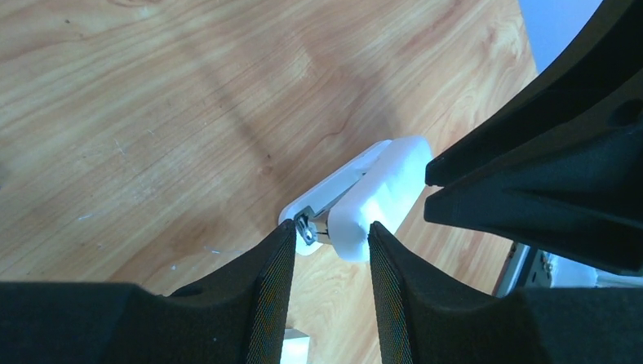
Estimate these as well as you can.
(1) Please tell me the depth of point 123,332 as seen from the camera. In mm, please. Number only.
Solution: 34
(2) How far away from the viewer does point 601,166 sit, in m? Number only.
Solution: 0.114
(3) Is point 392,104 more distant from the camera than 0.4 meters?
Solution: No
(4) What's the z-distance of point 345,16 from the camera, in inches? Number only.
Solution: 9.0
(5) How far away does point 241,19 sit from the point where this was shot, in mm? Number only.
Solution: 180
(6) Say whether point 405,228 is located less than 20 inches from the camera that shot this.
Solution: Yes
